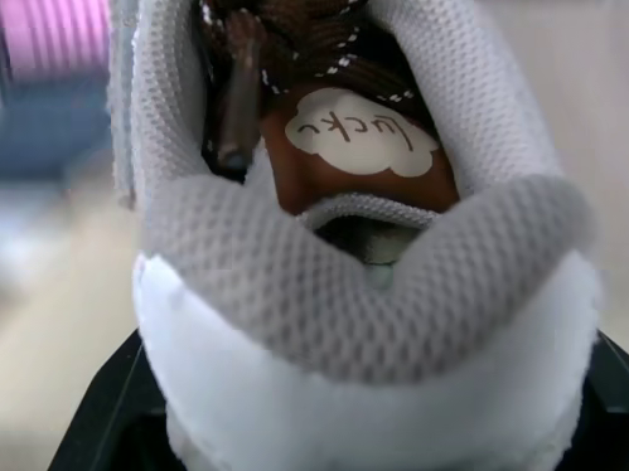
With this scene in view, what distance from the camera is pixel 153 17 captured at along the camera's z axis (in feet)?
0.214

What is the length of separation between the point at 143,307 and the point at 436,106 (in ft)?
0.166

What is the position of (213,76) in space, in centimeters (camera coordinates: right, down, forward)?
(-1.5, -2.3, 7.2)

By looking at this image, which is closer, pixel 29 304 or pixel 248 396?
pixel 248 396

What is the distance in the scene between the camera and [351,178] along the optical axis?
78mm

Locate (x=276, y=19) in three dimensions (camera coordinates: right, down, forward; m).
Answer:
(-0.006, -0.032, 0.073)

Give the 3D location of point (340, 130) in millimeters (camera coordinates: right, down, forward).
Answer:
(4, -17, 81)

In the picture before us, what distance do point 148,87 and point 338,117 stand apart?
0.102 ft

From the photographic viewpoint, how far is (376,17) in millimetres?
80

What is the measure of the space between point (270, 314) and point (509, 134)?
40 millimetres

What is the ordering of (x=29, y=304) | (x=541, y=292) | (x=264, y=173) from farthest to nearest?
(x=29, y=304)
(x=264, y=173)
(x=541, y=292)

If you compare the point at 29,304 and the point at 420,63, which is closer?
the point at 420,63

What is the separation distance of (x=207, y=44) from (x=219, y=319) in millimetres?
40

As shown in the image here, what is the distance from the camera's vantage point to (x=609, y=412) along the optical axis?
63 mm

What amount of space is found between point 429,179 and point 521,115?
17 millimetres

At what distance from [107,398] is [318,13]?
2.52 inches

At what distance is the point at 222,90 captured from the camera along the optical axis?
0.071m

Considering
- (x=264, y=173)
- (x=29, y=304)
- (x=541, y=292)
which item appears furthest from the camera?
(x=29, y=304)

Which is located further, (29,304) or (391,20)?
(29,304)

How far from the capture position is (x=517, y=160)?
0.065m

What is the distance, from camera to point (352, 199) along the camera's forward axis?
0.078 metres

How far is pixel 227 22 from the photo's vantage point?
70 millimetres

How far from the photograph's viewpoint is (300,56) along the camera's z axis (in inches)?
3.10
